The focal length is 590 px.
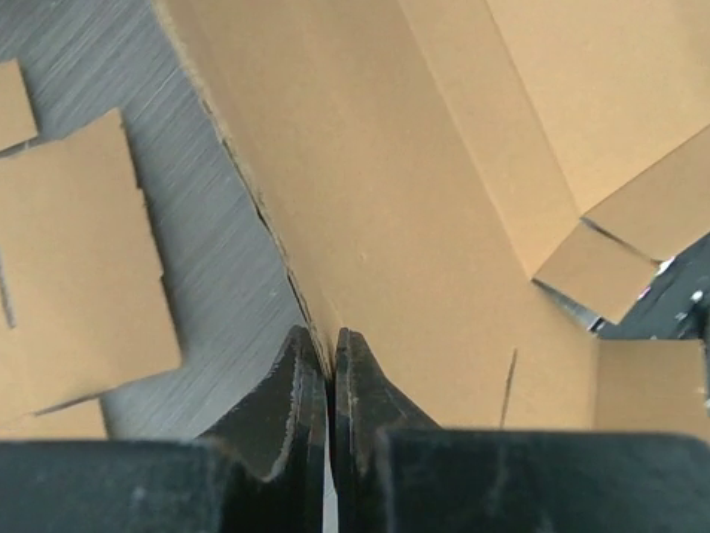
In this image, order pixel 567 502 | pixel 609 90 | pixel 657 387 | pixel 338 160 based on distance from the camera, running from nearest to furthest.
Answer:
pixel 567 502 → pixel 338 160 → pixel 657 387 → pixel 609 90

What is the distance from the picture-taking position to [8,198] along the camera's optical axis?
1.320 ft

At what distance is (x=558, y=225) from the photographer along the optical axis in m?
0.379

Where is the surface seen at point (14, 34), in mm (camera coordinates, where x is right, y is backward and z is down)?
(-246, -412, -167)

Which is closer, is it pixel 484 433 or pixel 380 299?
pixel 484 433

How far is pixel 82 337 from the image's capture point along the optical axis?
0.393 metres

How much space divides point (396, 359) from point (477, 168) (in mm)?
149

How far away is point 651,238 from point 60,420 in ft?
1.309

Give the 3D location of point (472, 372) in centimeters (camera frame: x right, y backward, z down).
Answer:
(5.8, -28.8, 5.2)

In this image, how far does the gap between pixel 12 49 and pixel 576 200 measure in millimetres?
409

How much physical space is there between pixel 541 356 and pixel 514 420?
0.052 meters

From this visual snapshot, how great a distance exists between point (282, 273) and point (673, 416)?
0.252 metres

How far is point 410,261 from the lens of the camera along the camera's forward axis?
254mm

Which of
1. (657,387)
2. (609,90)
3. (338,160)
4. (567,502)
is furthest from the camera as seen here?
(609,90)

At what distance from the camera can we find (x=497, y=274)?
1.088ft

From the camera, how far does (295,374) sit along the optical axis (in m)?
0.104

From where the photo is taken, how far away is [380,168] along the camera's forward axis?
9.68 inches

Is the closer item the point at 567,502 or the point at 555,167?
the point at 567,502

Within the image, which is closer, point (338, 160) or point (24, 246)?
point (338, 160)

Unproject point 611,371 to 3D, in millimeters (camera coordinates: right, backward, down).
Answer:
(161, -370, 66)

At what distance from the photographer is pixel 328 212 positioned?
204mm

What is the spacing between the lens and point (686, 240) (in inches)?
13.87

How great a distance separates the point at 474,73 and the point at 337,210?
0.174 meters
